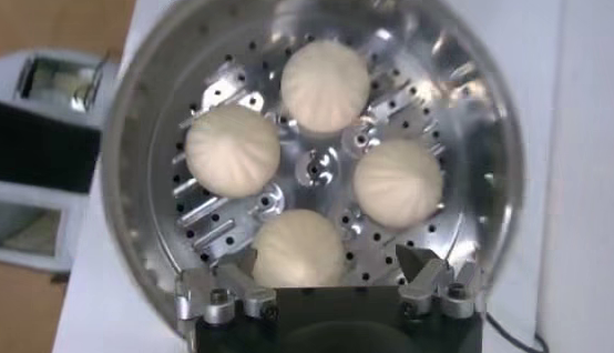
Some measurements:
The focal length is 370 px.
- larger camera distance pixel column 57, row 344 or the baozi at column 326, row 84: pixel column 57, row 344
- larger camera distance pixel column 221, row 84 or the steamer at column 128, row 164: pixel column 221, row 84
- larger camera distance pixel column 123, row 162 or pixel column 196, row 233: pixel column 196, row 233
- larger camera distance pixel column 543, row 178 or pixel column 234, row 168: pixel column 543, row 178
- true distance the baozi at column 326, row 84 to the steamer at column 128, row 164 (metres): 0.160
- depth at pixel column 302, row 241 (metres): 0.278
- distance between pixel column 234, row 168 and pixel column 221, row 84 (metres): 0.092
